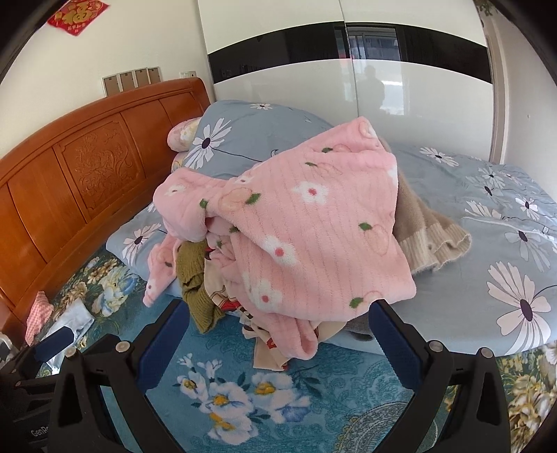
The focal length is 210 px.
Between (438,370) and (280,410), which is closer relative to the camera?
(438,370)

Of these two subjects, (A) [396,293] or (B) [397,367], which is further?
(A) [396,293]

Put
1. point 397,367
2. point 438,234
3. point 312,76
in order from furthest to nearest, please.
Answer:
point 312,76 → point 438,234 → point 397,367

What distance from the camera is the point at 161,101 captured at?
0.86 meters

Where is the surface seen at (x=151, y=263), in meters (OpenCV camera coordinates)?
(-0.288, 0.055, 0.427)

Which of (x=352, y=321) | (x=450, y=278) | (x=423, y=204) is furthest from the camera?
(x=423, y=204)

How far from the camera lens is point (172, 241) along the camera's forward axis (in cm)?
44.8

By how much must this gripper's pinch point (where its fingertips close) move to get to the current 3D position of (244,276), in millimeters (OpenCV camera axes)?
(-35, 1, 86)

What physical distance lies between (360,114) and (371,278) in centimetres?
134.4

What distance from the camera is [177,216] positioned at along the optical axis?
0.26 m

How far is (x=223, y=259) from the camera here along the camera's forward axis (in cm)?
27.6

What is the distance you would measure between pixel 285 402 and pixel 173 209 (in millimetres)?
315

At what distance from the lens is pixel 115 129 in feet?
2.20

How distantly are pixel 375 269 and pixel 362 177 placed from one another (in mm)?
116

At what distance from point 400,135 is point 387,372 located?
140.2cm

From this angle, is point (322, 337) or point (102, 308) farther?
point (102, 308)

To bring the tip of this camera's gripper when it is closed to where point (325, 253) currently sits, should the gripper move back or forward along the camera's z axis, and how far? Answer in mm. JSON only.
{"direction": "forward", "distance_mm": 78}

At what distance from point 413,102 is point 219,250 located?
1448mm

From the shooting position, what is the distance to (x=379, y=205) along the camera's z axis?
0.832 ft

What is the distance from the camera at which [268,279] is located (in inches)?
8.22

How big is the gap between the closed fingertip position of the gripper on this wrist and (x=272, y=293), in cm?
7.9

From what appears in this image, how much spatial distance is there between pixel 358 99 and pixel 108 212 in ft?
5.03

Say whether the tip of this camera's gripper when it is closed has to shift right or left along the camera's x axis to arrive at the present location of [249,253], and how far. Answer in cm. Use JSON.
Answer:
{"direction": "left", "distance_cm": 2.9}

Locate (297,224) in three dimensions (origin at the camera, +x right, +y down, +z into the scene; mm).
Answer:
(19, -15, 210)

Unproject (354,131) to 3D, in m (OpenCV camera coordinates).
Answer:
(0.123, -0.172, 0.294)

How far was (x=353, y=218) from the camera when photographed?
231 mm

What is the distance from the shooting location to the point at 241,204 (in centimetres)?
22.3
